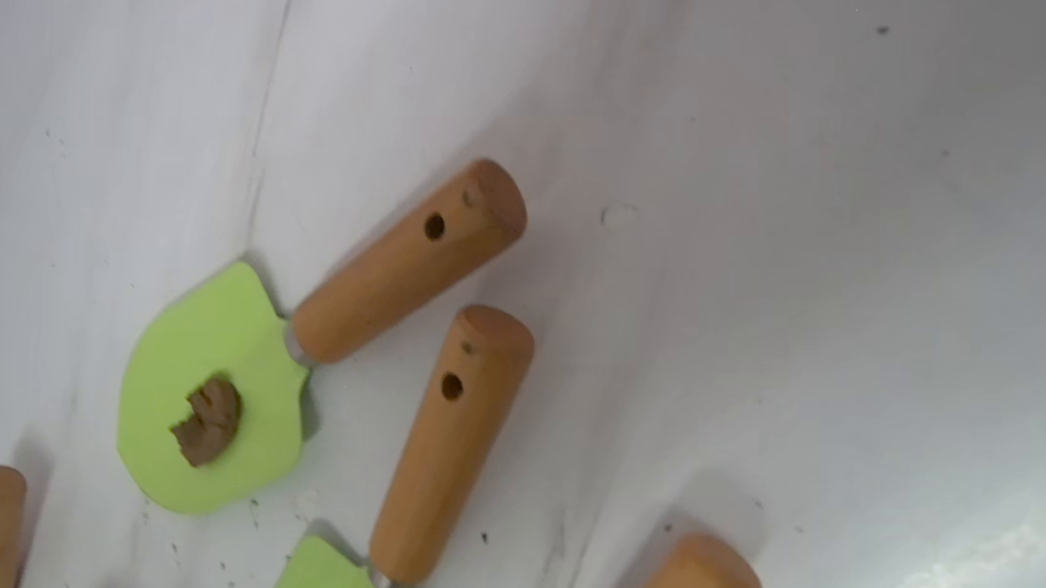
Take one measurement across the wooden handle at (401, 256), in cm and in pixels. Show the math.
Real span ~ 2.0 cm
Opposite edges: (384, 235), (433, 297)
Span in pixels = sqrt((433 - 384)**2 + (297 - 235)**2) = 79 px
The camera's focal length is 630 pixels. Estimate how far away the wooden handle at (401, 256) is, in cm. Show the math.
Depth = focal length * real span / span in pixels = 630 * 2.0 / 79 = 15.9 cm
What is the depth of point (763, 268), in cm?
16.0
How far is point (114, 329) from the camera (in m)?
0.26
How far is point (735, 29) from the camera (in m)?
0.16
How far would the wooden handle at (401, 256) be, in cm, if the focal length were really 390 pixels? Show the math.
Depth = focal length * real span / span in pixels = 390 * 2.0 / 79 = 9.9 cm
